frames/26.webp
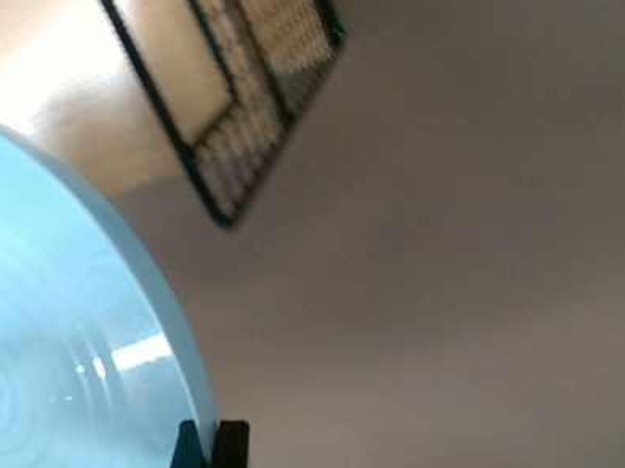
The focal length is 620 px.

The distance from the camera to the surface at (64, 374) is 17.6 centimetres.
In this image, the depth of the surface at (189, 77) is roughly 26.8 centimetres.
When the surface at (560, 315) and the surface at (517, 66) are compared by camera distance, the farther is the surface at (560, 315).
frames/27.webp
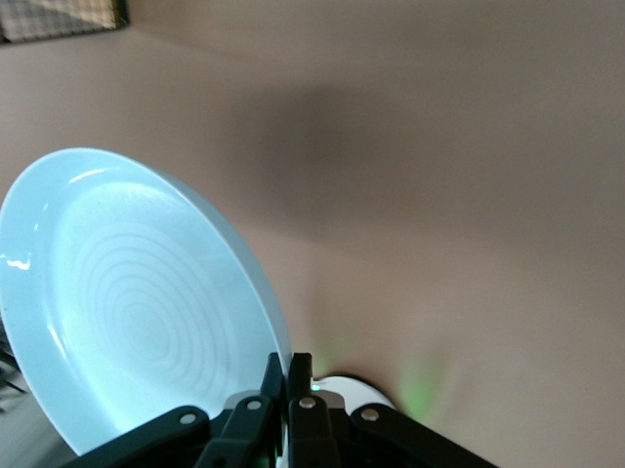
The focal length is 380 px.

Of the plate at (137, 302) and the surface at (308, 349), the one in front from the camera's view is the plate at (137, 302).
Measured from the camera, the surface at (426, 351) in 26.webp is 52.7 centimetres away.
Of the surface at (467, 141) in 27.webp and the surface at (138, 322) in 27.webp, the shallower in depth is the surface at (138, 322) in 27.webp.
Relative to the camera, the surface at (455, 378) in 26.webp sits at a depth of 53.5 centimetres.
